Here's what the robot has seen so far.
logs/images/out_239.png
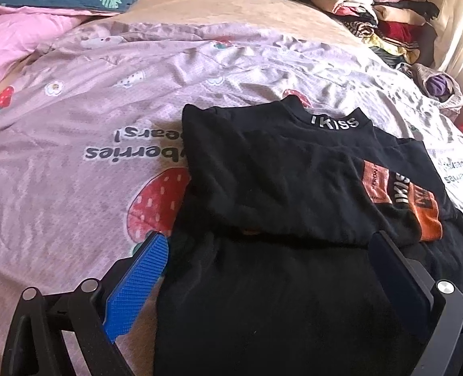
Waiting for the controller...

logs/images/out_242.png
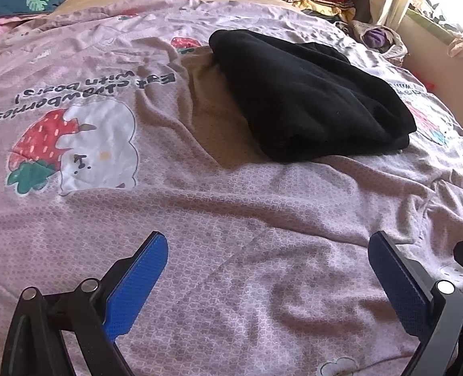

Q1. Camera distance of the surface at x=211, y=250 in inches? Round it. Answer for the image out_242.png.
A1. Along the camera's viewing axis, the surface at x=211, y=250 is 6 in out.

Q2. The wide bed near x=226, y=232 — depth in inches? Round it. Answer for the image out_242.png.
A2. From the lens, the wide bed near x=226, y=232 is about 7 in away.

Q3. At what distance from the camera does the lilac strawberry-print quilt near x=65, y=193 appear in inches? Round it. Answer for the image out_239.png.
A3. Judging by eye, the lilac strawberry-print quilt near x=65, y=193 is 9 in from the camera.

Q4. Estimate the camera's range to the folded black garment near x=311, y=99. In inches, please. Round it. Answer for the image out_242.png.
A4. Seen from the camera, the folded black garment near x=311, y=99 lies at a depth of 8 in.

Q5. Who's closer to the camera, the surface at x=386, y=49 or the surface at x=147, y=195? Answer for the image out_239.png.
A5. Weighing the surface at x=386, y=49 against the surface at x=147, y=195 for camera distance, the nearer is the surface at x=147, y=195.

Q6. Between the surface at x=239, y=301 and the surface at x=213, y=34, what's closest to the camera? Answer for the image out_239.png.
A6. The nearer to the camera, of the surface at x=239, y=301 and the surface at x=213, y=34, is the surface at x=239, y=301.

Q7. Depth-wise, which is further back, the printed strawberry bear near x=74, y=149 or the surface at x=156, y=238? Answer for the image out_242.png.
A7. Seen from the camera, of the printed strawberry bear near x=74, y=149 and the surface at x=156, y=238 the further one is the printed strawberry bear near x=74, y=149.

